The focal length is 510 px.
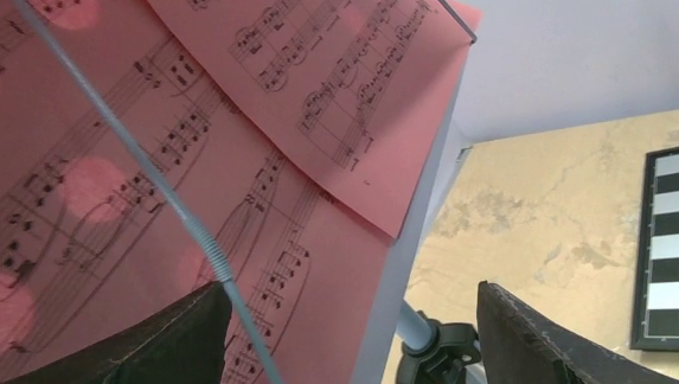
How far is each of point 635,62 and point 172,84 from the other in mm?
791

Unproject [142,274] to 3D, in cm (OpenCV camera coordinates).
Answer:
(-5.9, 2.5, 15.7)

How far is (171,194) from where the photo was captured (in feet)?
0.561

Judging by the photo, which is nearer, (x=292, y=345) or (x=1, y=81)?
(x=1, y=81)

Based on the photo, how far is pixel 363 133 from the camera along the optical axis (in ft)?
0.800

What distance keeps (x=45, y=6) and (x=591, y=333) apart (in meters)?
0.622

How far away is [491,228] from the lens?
831mm

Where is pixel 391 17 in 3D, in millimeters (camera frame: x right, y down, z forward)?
(32, -106, 312)

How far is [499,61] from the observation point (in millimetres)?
891

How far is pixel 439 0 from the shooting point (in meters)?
0.344

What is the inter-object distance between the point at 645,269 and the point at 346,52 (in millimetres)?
507

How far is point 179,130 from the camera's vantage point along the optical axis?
0.591 feet

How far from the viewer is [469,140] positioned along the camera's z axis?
1070 millimetres

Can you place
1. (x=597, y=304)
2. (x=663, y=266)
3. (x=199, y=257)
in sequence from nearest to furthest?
1. (x=199, y=257)
2. (x=663, y=266)
3. (x=597, y=304)

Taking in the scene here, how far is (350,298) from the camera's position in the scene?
0.200 m

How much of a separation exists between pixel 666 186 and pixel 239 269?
2.169 ft

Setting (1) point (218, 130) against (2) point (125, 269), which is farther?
(1) point (218, 130)

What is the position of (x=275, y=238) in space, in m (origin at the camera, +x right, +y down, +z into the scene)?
(-0.024, 0.018, 0.193)

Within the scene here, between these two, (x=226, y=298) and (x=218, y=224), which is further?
(x=218, y=224)

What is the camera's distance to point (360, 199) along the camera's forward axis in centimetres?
22.2

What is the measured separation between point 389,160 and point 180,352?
152 millimetres

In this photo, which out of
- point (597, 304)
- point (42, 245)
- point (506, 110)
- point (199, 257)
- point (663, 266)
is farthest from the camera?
point (506, 110)

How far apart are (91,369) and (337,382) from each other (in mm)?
109
